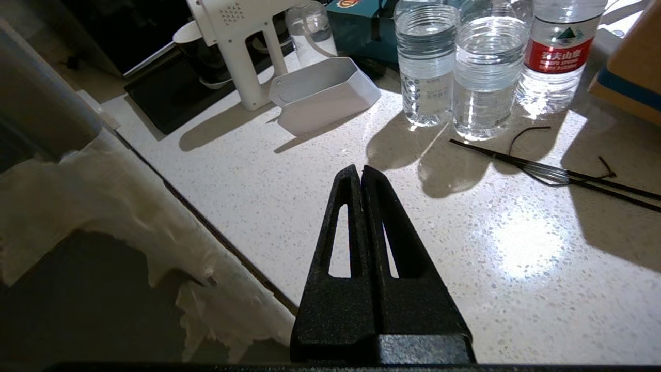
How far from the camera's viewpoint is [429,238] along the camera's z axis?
1.124ft

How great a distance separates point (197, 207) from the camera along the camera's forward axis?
17.97 inches

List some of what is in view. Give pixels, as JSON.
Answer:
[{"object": "water bottles", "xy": [477, 67]}, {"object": "counter", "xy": [465, 248]}]
